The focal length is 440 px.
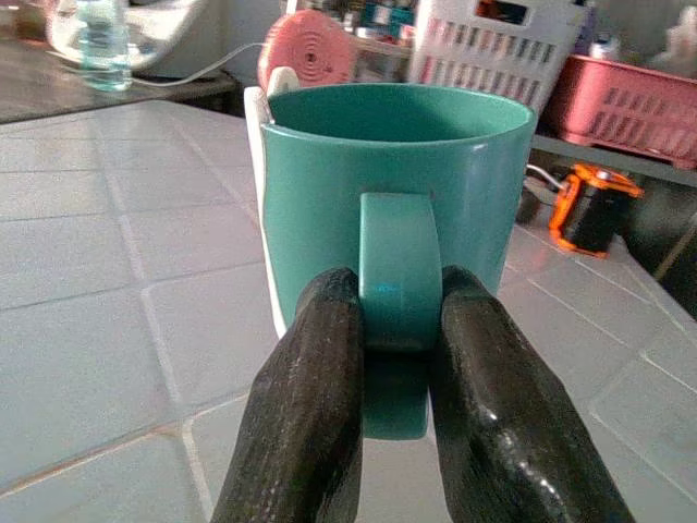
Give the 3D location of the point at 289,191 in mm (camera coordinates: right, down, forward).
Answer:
(-16, -17, 114)

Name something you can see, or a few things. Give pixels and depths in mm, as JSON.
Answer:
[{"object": "teal mug", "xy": [391, 208], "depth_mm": 93}]

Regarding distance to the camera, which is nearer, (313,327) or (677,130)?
(313,327)

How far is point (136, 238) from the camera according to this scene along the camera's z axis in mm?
333

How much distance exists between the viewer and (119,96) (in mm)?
720

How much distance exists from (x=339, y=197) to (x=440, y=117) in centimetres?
9.0

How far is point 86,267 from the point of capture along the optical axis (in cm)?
28.8

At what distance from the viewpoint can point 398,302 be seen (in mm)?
76

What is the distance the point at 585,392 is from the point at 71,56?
1.009 metres

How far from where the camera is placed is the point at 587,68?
662mm

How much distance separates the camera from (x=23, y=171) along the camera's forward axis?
15.55 inches

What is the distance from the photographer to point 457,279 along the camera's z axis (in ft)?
0.271

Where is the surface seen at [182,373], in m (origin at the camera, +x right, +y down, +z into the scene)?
(-0.086, 0.059, 0.226)

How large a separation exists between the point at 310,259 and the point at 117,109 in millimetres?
673

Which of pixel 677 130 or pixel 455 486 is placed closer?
pixel 455 486

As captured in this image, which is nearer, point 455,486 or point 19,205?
point 455,486

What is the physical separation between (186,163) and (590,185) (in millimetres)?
458

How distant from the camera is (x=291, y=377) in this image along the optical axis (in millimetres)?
63
